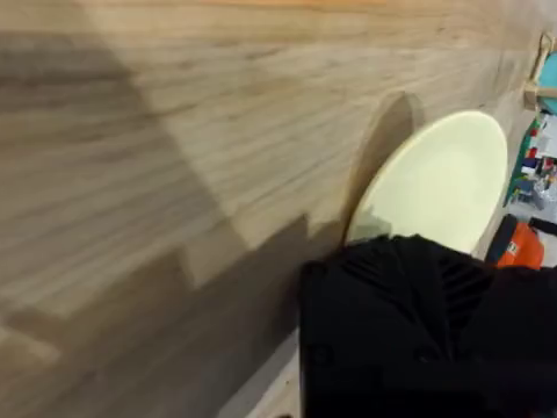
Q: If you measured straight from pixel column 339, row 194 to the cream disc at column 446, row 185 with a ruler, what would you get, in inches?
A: Around 2.5 inches
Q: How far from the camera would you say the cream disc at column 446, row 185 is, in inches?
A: Around 8.1 inches
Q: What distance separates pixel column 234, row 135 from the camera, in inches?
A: Around 4.3 inches
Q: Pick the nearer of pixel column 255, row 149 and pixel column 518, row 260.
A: Pixel column 255, row 149
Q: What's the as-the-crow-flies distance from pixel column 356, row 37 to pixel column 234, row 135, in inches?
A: Around 2.7 inches
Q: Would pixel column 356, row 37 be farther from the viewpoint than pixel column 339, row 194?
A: No
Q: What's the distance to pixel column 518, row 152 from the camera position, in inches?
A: Around 32.2 inches
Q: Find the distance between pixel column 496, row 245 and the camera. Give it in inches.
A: Around 35.0 inches
